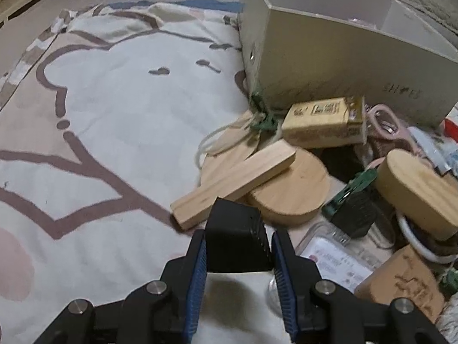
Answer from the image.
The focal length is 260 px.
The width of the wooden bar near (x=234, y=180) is 0.021 m.
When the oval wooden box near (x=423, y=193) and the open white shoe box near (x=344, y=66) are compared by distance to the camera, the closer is the oval wooden box.
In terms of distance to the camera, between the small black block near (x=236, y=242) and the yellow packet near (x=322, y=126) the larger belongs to the yellow packet.
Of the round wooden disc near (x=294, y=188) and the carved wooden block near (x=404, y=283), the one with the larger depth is the round wooden disc.
